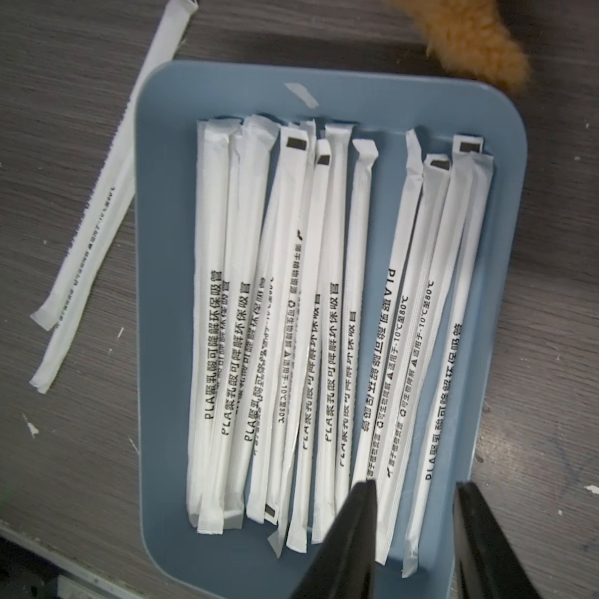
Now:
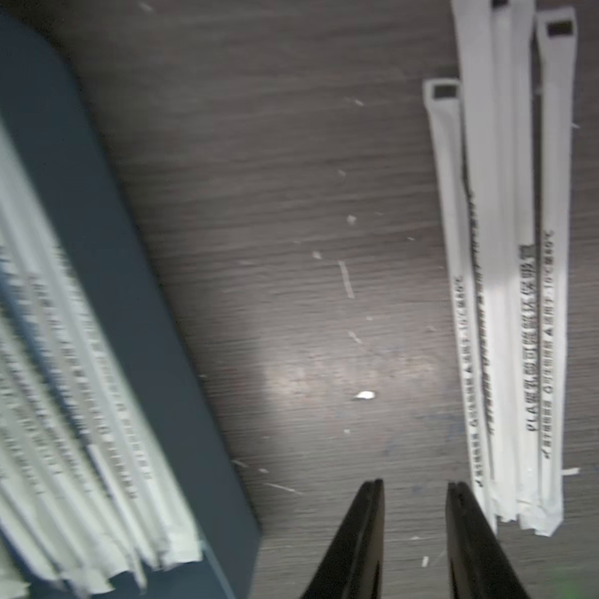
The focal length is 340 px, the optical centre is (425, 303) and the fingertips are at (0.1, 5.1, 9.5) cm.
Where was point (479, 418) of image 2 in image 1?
out of view
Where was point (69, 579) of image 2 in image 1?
[277, 525]
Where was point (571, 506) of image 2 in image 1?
out of view
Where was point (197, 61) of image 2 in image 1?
[593, 200]
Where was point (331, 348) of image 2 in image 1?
[584, 438]
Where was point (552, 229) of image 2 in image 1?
out of view
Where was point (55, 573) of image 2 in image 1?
[267, 516]
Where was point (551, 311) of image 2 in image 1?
out of view
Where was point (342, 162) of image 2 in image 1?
out of view
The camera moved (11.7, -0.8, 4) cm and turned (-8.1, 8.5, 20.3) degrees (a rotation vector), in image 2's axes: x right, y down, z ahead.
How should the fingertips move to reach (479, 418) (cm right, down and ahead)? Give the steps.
Match in image 1: out of view, so can't triangulate
Depth by eye: about 17.4 cm
Right of the camera: about 2.8 cm
Down from the camera: about 5.5 cm
Offset = (right, down, depth) - fingertips = (2.8, 5.5, 17.4) - (0.1, 5.1, 9.5) = (2.7, 0.4, 7.9) cm
Would closing now pinch that exact spot? no
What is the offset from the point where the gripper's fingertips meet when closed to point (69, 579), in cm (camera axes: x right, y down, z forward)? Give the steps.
Match in image 1: (277, 525)
Lens distortion: small
Corrected for the turn = (277, 525) rotated by (8.1, -8.5, -20.3) degrees = (308, 516)
Shift in x = 308 - 69 = 239 px
Pixels from centre = 308 - 425 = -117 px
Depth = (focal length * move right - pixels from centre * move ahead) / shift = (340 * 11.7 - (-117) * 4) / 239 = (3978 - (-468)) / 239 = 4446 / 239 = 18.6 cm
Right of the camera: about -19.5 cm
Down from the camera: about 14.2 cm
Offset = (right, down, depth) - fingertips = (-19.5, 14.2, 18.6) - (0.1, 5.1, 9.5) = (-19.6, 9.1, 9.1) cm
Would closing now pinch that exact spot? no
